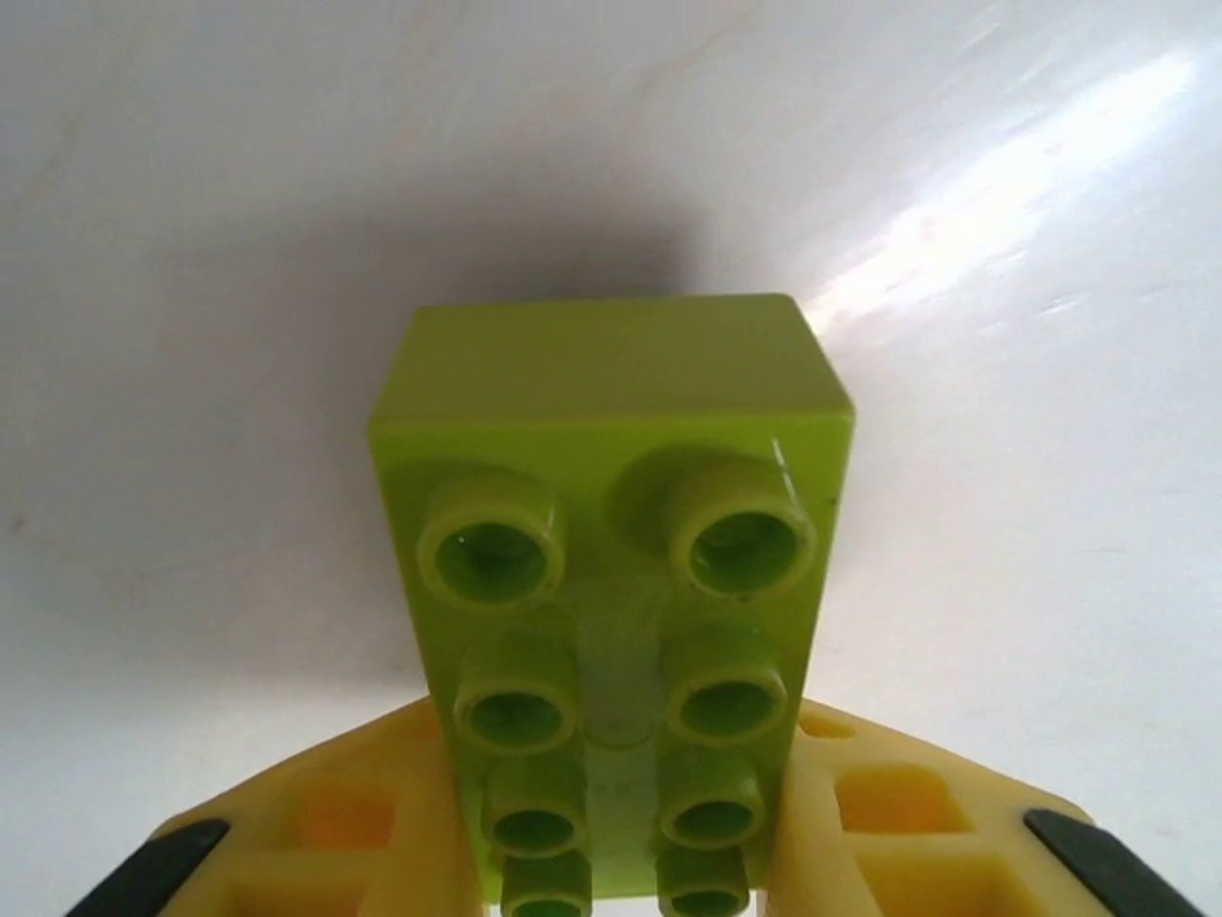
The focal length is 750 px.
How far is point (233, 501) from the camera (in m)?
0.08
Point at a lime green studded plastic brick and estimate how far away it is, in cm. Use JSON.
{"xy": [613, 472], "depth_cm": 5.1}
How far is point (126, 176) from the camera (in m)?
0.06
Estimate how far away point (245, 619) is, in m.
0.09
